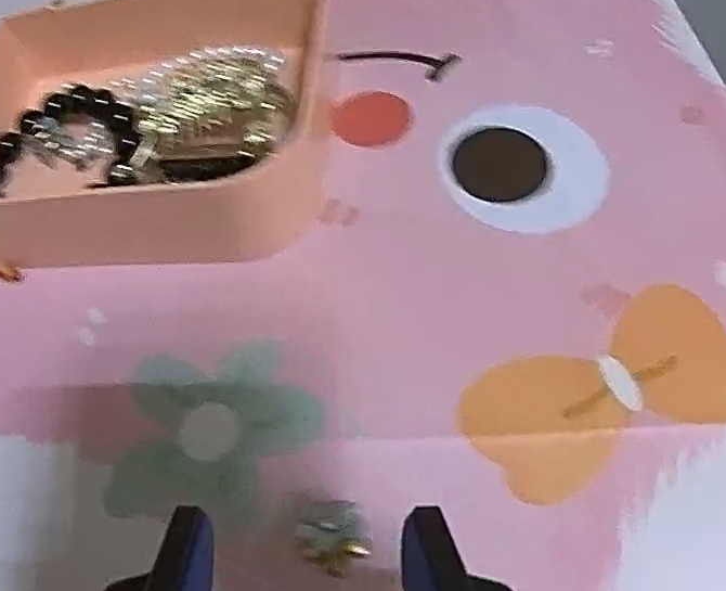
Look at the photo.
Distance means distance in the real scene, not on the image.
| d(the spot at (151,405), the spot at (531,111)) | 0.196 meters |
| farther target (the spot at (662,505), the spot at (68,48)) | The spot at (68,48) |
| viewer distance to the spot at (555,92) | 0.279 meters |
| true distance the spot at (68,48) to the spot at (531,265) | 0.255 meters |
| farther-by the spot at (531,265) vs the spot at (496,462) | 0.035 meters |
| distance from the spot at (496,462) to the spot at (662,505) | 0.056 meters |
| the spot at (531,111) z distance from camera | 0.275 meters |
